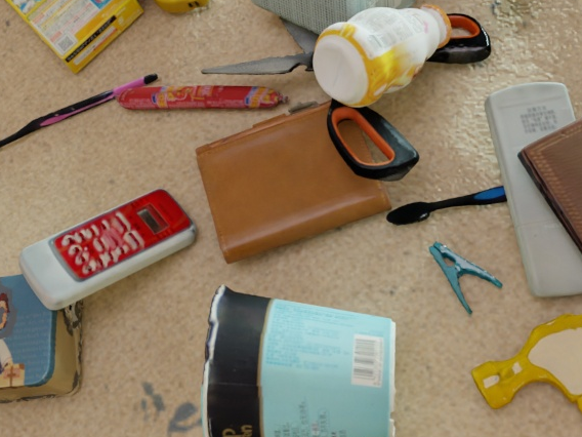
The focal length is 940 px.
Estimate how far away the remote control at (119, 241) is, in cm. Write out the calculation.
Opposite edges: (28, 284), (186, 212)
Real span across the line of sight ~ 13.2 cm
Apparent span = sqrt((186 - 28)**2 + (284 - 212)**2) = 174 px
Depth = focal length * real span / apparent span = 940 * 13.2 / 174 = 71.3 cm
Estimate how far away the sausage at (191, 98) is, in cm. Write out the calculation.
Opposite edges: (117, 97), (285, 97)
Real span across the line of sight ~ 14.2 cm
Apparent span = 285 - 117 = 168 px
Depth = focal length * real span / apparent span = 940 * 14.2 / 168 = 79.5 cm
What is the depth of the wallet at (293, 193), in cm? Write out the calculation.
Opposite edges: (219, 246), (384, 188)
Real span across the line of sight ~ 13.6 cm
Apparent span = sqrt((384 - 219)**2 + (246 - 188)**2) = 175 px
Depth = focal length * real span / apparent span = 940 * 13.6 / 175 = 73.1 cm
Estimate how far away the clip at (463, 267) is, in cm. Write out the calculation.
Opposite edges: (429, 247), (502, 286)
Real span across the line of sight ~ 5.8 cm
Apparent span = sqrt((502 - 429)**2 + (286 - 247)**2) = 83 px
Depth = focal length * real span / apparent span = 940 * 5.8 / 83 = 65.7 cm
